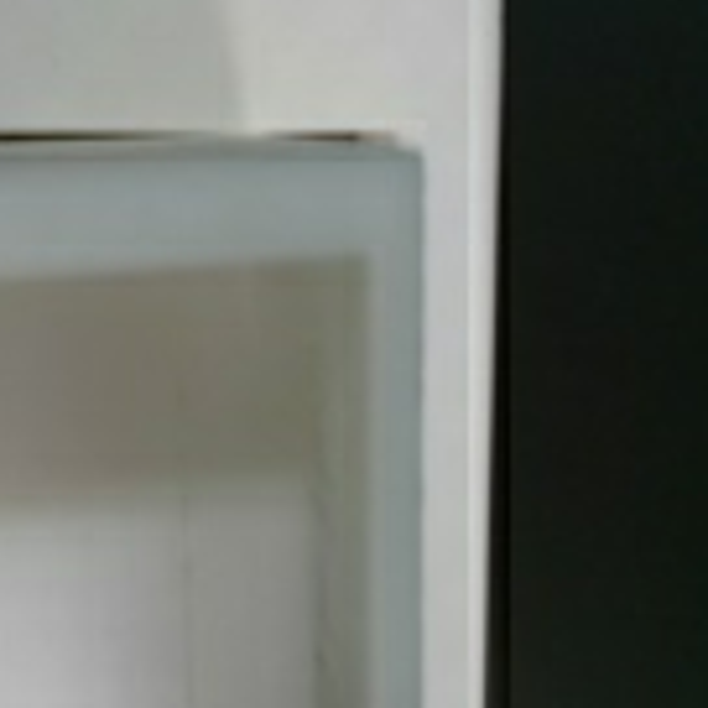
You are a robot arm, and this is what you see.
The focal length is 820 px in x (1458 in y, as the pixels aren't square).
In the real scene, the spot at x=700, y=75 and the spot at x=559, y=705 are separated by 9.2 cm, point to point.
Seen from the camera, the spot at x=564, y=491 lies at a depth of 20.1 cm.
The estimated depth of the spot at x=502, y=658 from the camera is 20.1 cm.
